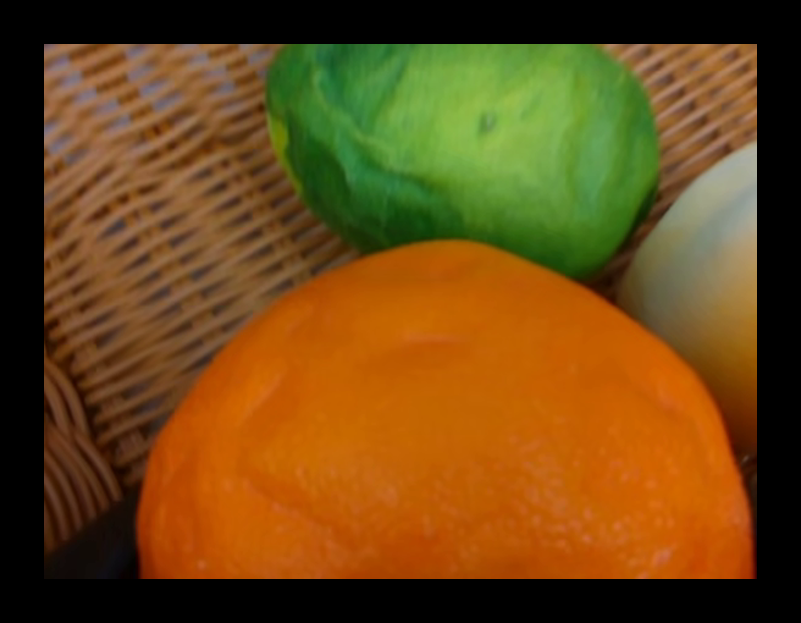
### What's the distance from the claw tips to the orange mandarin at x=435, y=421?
5.4cm

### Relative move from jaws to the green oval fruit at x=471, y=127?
right by 0.9cm, then up by 5.9cm, then forward by 3.4cm

